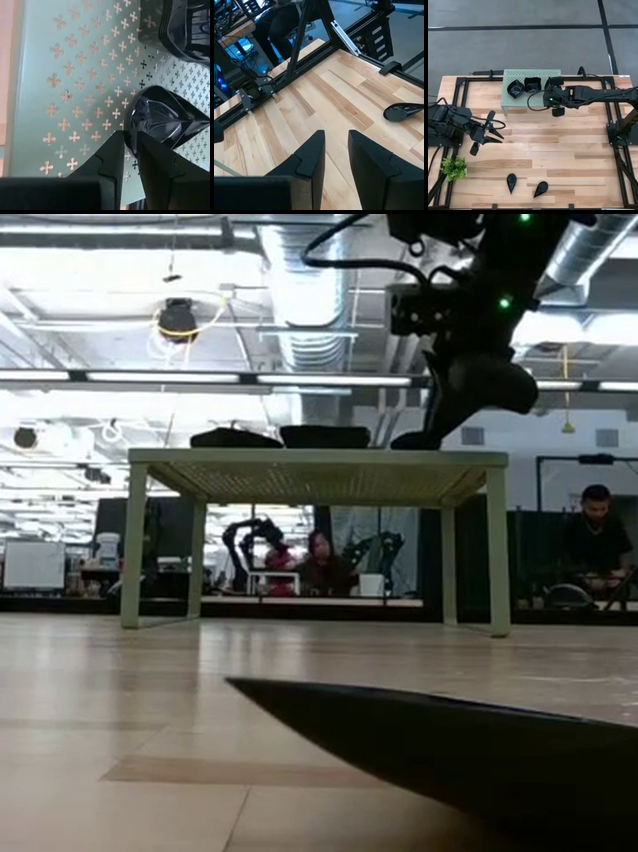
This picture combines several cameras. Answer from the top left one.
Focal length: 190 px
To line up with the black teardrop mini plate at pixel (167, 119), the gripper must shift right.
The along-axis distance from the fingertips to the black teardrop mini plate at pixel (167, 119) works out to 2.8 cm.
